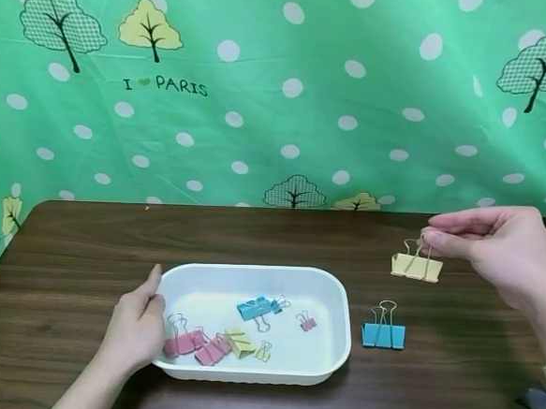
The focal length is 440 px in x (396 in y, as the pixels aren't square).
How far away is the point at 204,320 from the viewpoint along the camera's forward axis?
1.874 ft

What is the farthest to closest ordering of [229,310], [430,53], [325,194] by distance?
[325,194]
[229,310]
[430,53]

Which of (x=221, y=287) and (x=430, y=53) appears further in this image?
(x=221, y=287)

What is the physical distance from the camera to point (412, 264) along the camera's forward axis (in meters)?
0.484

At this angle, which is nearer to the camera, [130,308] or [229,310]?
[130,308]

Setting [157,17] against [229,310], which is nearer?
[157,17]

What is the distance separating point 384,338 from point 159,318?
28.3cm

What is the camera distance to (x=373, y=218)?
765 millimetres

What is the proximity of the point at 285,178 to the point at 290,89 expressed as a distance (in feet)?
0.542

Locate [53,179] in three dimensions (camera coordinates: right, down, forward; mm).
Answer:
(-376, -47, 741)

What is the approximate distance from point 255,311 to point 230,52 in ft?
1.205

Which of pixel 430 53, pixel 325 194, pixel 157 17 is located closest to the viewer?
pixel 430 53

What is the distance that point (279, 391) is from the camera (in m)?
0.506

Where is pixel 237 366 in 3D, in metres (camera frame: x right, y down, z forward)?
(-0.043, 0.222, 0.517)

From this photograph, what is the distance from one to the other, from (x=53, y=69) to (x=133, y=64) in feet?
0.367

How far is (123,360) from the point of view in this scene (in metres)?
0.431

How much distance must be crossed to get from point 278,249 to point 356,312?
0.540ft

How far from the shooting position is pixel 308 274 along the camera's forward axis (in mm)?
595

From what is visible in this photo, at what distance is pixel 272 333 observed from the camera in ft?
1.845

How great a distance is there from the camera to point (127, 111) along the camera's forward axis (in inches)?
24.61

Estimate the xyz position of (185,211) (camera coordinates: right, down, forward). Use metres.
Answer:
(-0.152, 0.015, 0.757)

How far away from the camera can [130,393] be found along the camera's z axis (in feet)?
1.641

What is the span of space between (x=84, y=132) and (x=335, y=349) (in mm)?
500
